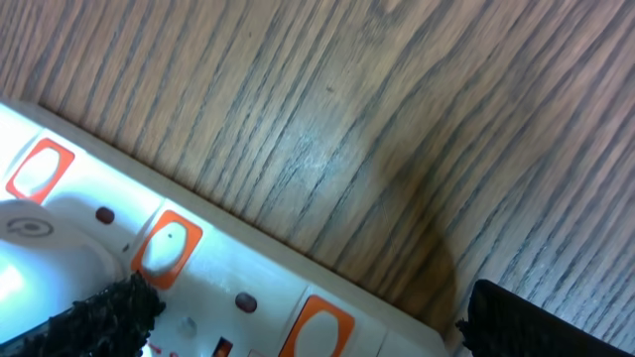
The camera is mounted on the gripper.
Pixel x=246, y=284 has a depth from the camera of 96 millimetres.
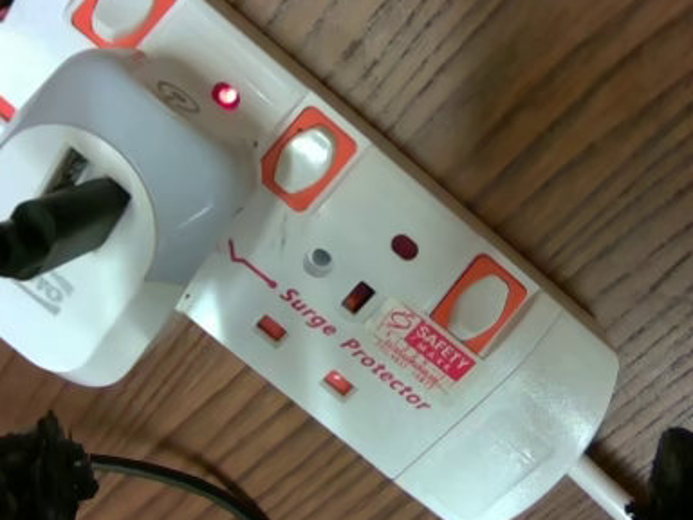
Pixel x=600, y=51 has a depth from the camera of 139 millimetres.
